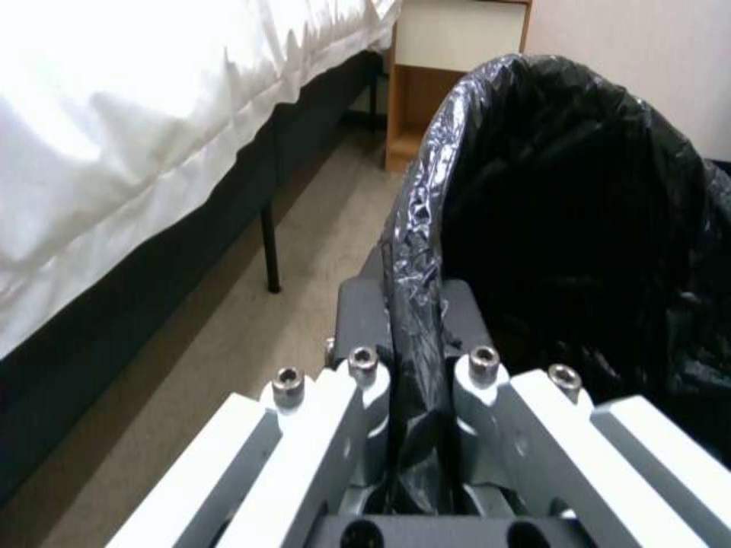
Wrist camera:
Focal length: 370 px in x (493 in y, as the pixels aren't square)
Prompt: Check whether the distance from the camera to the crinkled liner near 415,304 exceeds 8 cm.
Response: yes

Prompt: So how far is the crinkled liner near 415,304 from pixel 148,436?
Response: 64.9 cm

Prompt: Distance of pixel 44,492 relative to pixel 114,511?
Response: 11.3 cm

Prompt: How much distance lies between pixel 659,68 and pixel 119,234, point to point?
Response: 171.6 cm

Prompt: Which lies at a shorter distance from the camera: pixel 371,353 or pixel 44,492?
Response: pixel 371,353

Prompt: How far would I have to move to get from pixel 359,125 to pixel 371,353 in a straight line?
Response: 164.9 cm

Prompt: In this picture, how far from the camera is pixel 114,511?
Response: 52.1 cm

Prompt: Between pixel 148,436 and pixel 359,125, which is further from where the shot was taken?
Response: pixel 359,125

